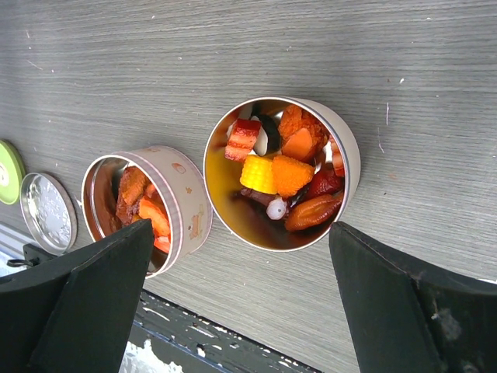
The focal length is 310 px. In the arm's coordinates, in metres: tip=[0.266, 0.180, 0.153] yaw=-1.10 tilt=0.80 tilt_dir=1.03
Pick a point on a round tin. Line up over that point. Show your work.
Round tin: at (345, 155)
Where the gripper would land: (305, 187)
Error right in the image ~ 0.033 m
Error up in the image ~ 0.029 m
Image right, in the arm's axes = (cos(yaw), sin(yaw)) = (cos(-1.10), sin(-1.10)) = (0.454, -0.891)
Image up, in the arm's axes = (-sin(yaw), cos(yaw)) = (0.891, 0.454)
Move = error right * image right + error up * image up = 0.033 * (0.454, -0.891) + 0.029 * (0.891, 0.454) = (0.041, -0.016) m
Target = tip + move = (0.266, 0.180) + (0.041, -0.016) = (0.307, 0.164) m
Length of the move = sqrt(0.041**2 + (-0.016)**2) = 0.044 m
Lined up to begin with (within 0.02 m)? 0.044 >= 0.02, so no
